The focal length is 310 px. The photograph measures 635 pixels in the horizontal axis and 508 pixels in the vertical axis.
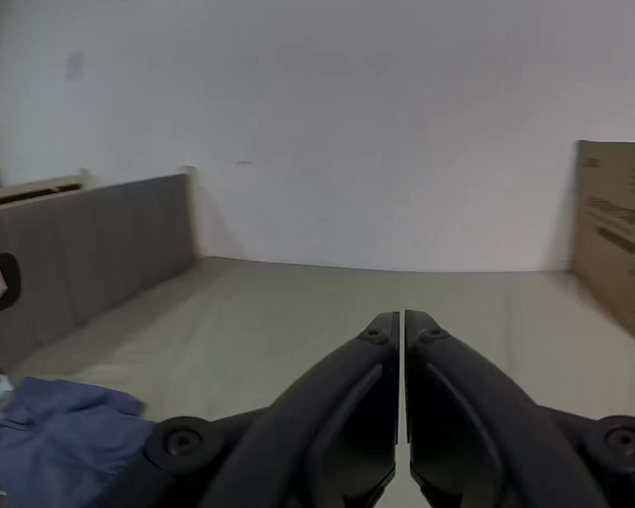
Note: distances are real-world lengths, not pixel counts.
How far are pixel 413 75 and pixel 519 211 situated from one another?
23.92 inches

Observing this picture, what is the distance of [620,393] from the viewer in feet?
1.199

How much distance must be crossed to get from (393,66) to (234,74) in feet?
2.028

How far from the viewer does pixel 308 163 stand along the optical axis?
1.088 metres

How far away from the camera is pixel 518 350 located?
1.932ft

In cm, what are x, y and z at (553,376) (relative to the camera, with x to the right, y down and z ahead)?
(44.2, 27.6, 48.0)

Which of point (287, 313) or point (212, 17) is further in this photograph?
point (212, 17)

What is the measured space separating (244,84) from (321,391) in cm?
122.3

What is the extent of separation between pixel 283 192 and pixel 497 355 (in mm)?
886

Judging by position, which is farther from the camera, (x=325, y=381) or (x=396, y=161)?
(x=396, y=161)

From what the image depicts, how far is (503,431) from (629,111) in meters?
1.336

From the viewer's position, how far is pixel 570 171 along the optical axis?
80.8cm

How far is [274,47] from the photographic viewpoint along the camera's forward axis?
3.231 ft

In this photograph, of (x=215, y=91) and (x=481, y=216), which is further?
(x=215, y=91)

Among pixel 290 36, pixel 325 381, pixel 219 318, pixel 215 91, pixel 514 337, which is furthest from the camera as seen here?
pixel 215 91

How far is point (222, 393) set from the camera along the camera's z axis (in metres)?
0.582

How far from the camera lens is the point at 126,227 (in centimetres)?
93.5

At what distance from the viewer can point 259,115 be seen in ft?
3.560

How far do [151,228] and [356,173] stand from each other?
0.765m

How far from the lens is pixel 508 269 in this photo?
0.995 m

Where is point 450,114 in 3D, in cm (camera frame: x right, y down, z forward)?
(42.7, -45.6, 88.4)

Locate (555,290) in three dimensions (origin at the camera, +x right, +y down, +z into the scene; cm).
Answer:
(73.5, 15.3, 79.8)

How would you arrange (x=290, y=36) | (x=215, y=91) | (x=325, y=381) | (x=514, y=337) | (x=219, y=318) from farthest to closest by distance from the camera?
(x=215, y=91) > (x=290, y=36) > (x=219, y=318) > (x=514, y=337) > (x=325, y=381)
